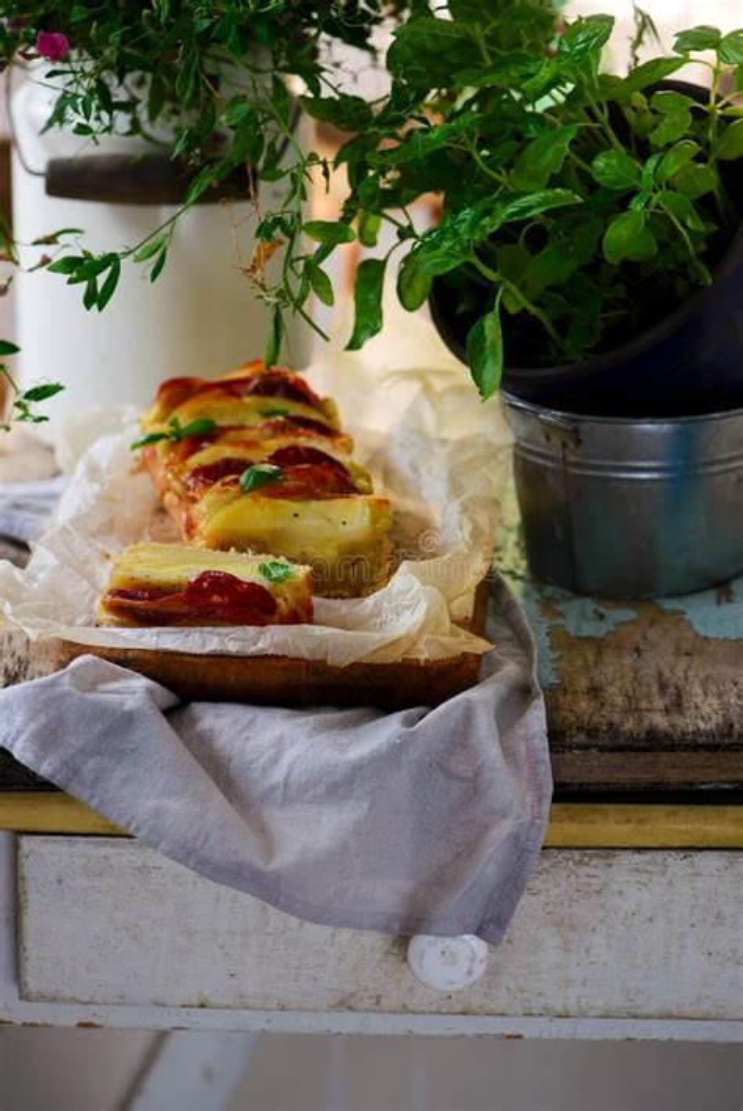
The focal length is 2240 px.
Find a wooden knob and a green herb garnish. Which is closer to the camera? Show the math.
Wooden knob: at (447, 961), depth: about 100.3 cm
Green herb garnish: at (176, 431), depth: about 125.0 cm
Depths: 100.3 < 125.0
Closer: wooden knob
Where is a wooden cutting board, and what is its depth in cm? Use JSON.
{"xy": [300, 676], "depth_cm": 104.8}
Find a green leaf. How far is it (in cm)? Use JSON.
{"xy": [486, 351], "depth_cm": 103.1}
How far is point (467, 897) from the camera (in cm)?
98.4
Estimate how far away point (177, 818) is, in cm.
98.2
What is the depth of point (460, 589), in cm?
110.1
